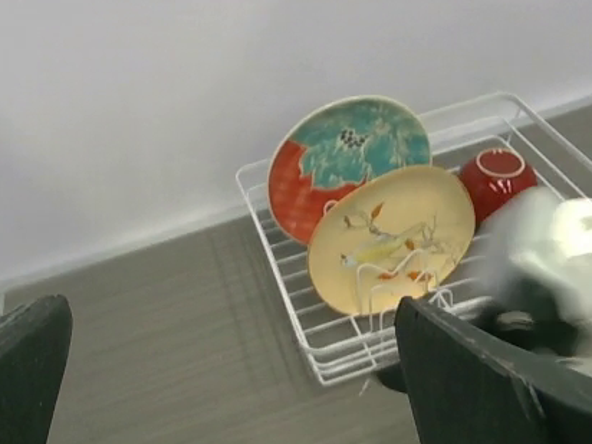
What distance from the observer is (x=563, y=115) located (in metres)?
0.941

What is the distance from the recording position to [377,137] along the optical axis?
709 mm

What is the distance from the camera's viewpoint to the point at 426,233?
0.661 metres

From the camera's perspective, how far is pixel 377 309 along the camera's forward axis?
68.4 centimetres

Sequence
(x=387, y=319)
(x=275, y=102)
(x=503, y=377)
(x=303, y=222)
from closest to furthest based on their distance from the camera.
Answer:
(x=503, y=377) < (x=387, y=319) < (x=303, y=222) < (x=275, y=102)

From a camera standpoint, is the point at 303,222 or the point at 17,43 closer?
the point at 17,43

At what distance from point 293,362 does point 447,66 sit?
1.594 ft

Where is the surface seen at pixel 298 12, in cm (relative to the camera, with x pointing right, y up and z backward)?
(0.2, 26.4, -71.8)

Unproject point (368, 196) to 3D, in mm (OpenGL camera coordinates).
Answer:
(75, 27, -599)

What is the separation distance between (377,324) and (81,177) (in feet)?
1.448

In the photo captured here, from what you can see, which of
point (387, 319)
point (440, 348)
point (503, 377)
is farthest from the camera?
point (387, 319)

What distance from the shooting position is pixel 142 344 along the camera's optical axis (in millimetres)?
707

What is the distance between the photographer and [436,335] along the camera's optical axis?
4.90 inches

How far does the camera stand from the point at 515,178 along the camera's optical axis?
2.432 ft

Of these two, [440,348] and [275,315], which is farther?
[275,315]

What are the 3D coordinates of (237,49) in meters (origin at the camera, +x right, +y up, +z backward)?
(-0.075, 0.220, -0.721)

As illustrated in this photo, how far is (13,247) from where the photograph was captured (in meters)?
0.796

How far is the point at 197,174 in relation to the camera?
823mm

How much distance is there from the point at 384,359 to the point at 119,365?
0.323 meters

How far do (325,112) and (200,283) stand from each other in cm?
28.9

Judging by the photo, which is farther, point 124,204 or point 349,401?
point 124,204

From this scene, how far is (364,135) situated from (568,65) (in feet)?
1.415

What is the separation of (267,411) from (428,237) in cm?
27.0
